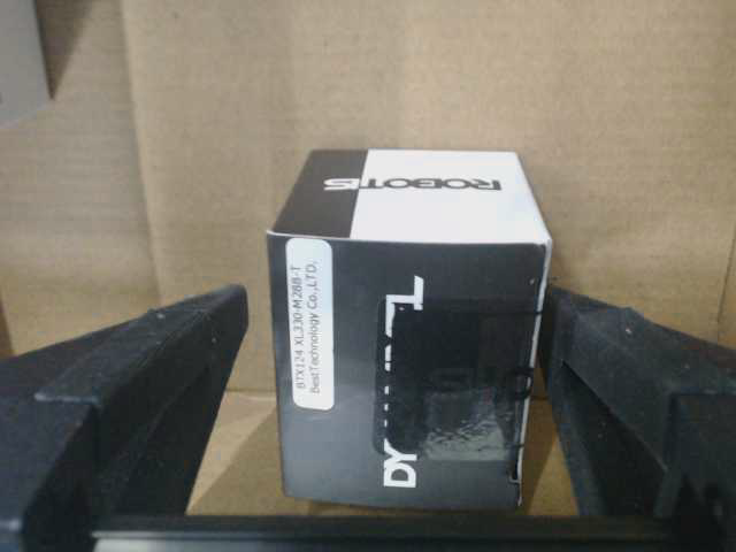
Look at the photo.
Query: How far do you reckon the black box @ (408, 334) is from the spot at pixel (561, 401), in cm?
Result: 3.4 cm
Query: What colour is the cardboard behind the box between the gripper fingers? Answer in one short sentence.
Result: The cardboard is brown.
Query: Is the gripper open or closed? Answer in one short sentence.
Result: The gripper is open.
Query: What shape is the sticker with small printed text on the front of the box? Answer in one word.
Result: Rectangle
